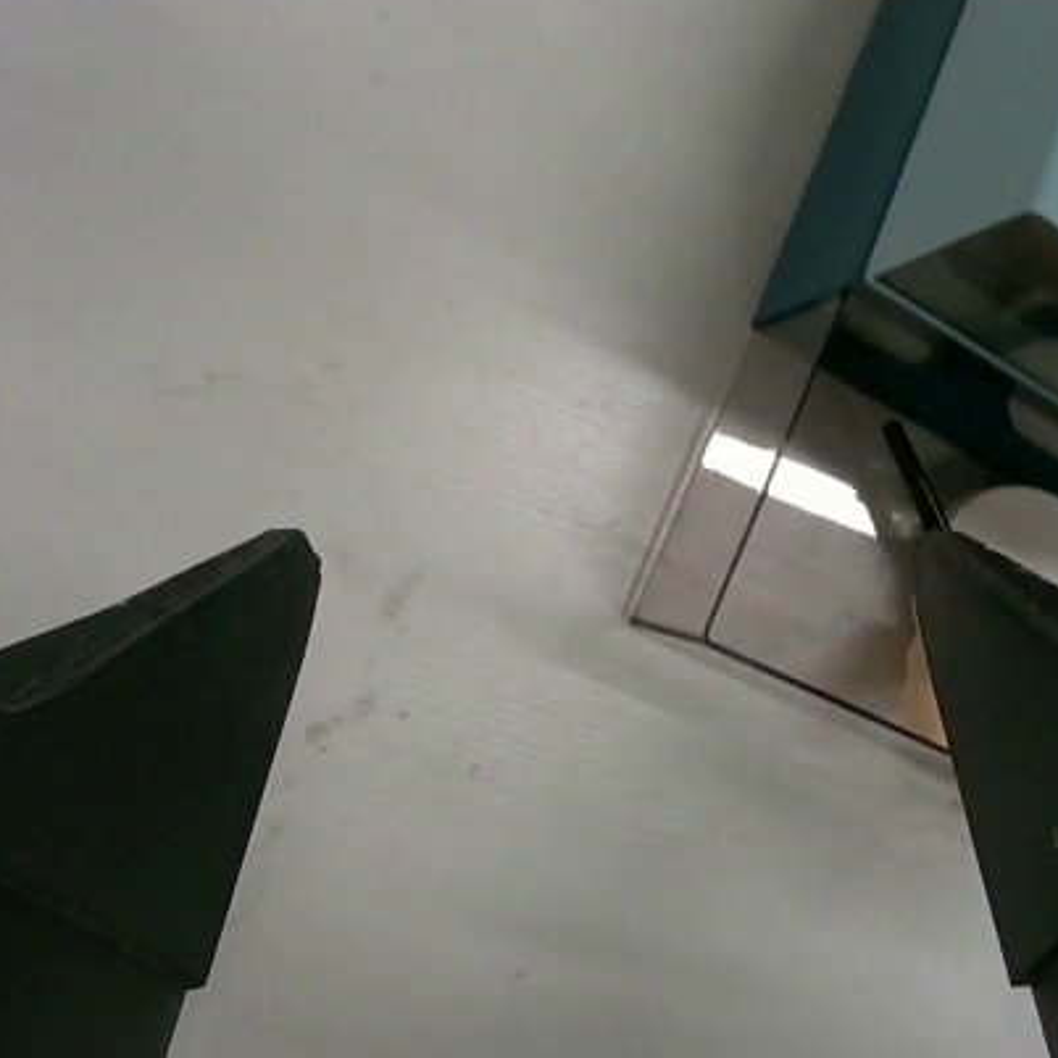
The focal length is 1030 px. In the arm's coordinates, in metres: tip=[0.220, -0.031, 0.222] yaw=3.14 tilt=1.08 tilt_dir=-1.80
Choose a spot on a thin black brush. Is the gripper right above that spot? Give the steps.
Thin black brush: pixel (911, 472)
Where the gripper would land: (404, 576)
Offset right in the picture ≈ 0.202 m
Offset up in the picture ≈ 0.042 m
Picture right, in the arm's axes = (cos(yaw), sin(yaw)) = (cos(3.14), sin(3.14)) = (-1.000, 0.002)
Picture up, in the arm's axes = (-sin(yaw), cos(yaw)) = (-0.002, -1.000)
Move = offset right * picture right + offset up * picture up = 0.202 * (-1.000, 0.002) + 0.042 * (-0.002, -1.000) = (-0.202, -0.042) m
New position = tip + move = (0.220, -0.031) + (-0.202, -0.042) = (0.018, -0.073) m
Length of the move = sqrt((-0.202)^2 + (-0.042)^2) = 0.206 m
Lined up (within 0.02 m)? 0.206 >= 0.02, so no
